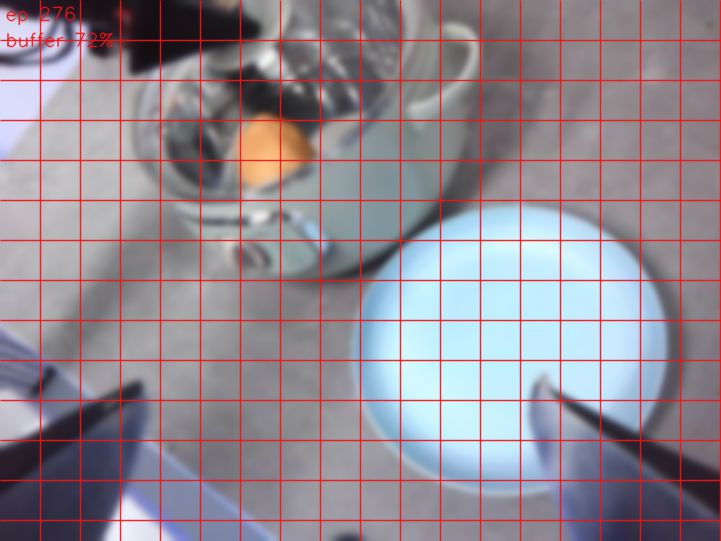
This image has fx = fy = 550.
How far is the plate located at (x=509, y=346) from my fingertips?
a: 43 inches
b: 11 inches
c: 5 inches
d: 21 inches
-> b
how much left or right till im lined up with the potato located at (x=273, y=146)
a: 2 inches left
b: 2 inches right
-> a
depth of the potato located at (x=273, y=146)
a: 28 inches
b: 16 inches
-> b
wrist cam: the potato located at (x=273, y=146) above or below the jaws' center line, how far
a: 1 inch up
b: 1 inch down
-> a
